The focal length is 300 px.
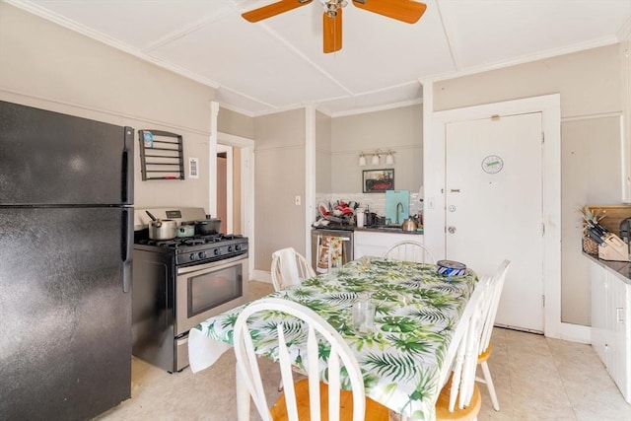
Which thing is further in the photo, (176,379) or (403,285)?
(176,379)

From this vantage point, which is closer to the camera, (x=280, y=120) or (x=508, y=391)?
(x=508, y=391)

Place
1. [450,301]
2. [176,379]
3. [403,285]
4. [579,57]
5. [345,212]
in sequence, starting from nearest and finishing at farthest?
1. [450,301]
2. [403,285]
3. [176,379]
4. [579,57]
5. [345,212]

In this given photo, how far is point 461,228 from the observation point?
305 cm

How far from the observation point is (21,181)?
4.57ft

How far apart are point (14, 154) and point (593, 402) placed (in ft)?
11.1

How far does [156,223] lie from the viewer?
2.36 metres

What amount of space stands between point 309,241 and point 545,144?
2.70m

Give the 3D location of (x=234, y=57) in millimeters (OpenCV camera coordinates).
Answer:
(-726, -1364, 2707)

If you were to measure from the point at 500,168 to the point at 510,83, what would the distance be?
2.59 feet

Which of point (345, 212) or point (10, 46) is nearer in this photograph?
point (10, 46)

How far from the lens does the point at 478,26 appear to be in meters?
2.25

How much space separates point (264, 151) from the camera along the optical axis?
14.5 feet

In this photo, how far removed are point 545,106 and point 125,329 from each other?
366 centimetres

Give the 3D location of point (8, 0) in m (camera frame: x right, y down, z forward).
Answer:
(-1.92, -1.31, 1.89)

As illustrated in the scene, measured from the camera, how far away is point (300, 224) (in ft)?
13.5

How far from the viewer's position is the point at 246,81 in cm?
323

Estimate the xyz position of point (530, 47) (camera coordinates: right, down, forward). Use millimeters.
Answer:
(1826, -1379, 2570)

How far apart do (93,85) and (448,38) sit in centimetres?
279

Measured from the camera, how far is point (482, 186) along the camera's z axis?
116 inches

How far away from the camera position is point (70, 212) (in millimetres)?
1569

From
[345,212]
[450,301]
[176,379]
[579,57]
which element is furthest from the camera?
[345,212]

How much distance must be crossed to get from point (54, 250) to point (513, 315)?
3547mm
